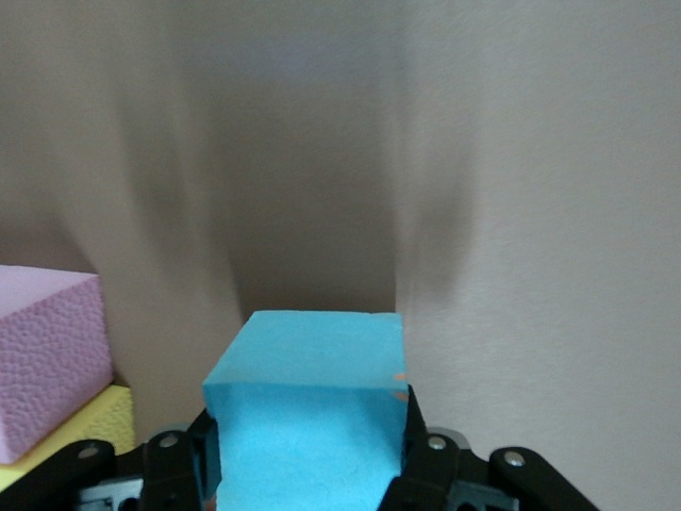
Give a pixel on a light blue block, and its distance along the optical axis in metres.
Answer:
[309,367], 0.126 metres

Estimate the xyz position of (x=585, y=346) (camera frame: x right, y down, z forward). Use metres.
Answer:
(0.104, 0.037, 0.175)

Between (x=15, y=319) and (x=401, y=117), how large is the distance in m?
0.167

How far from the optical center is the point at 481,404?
0.189 metres

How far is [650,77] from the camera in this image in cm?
14.5

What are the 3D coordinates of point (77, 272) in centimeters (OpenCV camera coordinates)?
(-12.9, 0.6, 19.8)

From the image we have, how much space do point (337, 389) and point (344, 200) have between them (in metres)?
0.082

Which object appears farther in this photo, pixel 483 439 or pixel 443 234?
pixel 483 439

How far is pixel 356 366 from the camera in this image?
127 mm

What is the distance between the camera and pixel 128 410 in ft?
0.703

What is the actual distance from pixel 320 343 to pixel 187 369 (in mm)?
98

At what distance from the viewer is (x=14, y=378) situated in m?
0.157

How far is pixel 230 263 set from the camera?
186mm

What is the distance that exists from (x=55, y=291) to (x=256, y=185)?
98 mm

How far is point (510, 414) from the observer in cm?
18.9

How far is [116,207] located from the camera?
18.5cm

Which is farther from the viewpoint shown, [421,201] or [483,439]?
[483,439]

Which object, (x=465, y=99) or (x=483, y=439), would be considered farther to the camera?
(x=483, y=439)
